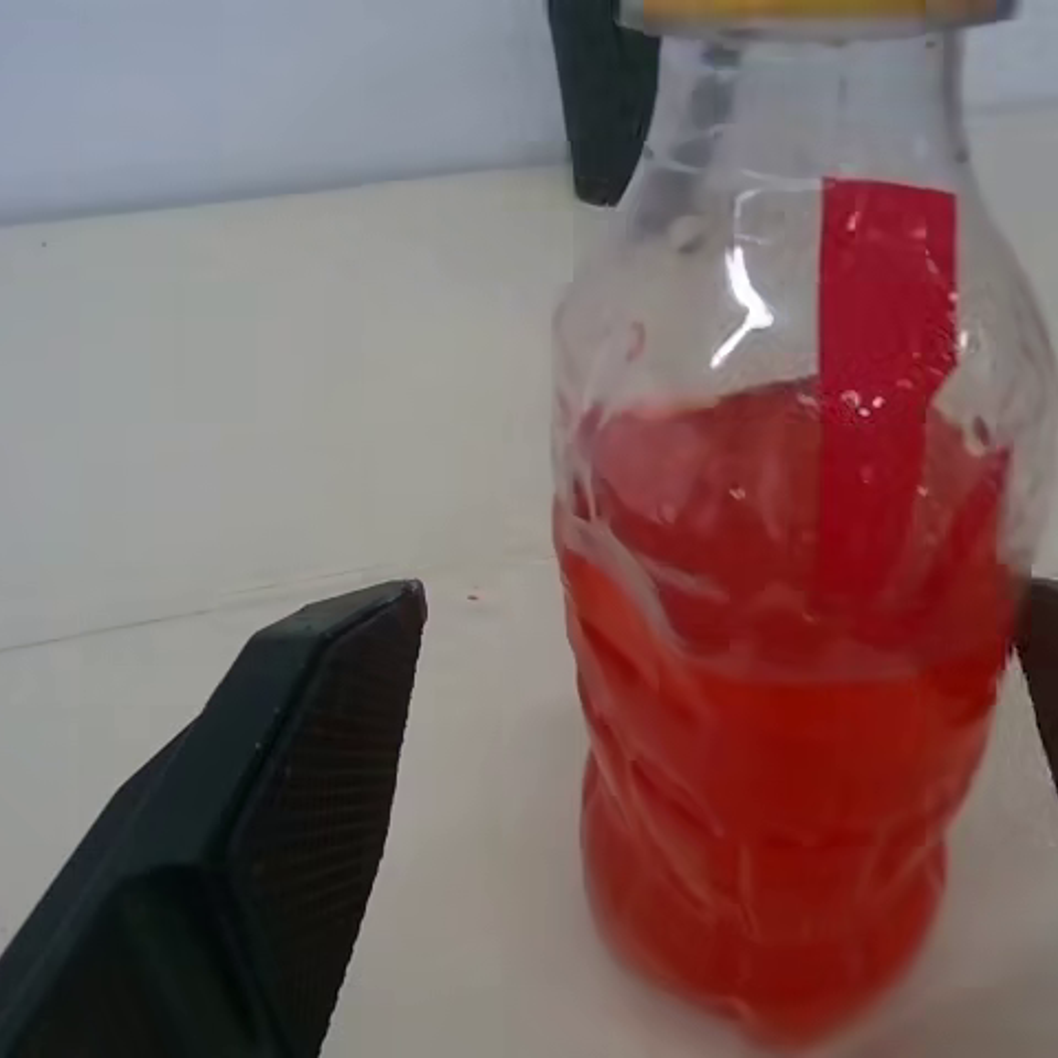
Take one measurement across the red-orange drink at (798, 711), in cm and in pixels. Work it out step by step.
Actual span ~ 4.9 cm
Opposite edges: (589, 726), (991, 698)
Apparent span = sqrt((991 - 589)**2 + (726 - 698)**2) = 403 px
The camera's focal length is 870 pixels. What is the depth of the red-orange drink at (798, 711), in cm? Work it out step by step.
Depth = focal length * actual span / apparent span = 870 * 4.9 / 403 = 10.6 cm
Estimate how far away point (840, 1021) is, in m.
0.13
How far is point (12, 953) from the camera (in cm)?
5.5
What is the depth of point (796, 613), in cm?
8.7
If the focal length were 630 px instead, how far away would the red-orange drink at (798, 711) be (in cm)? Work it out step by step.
Depth = focal length * actual span / apparent span = 630 * 4.9 / 403 = 7.7 cm
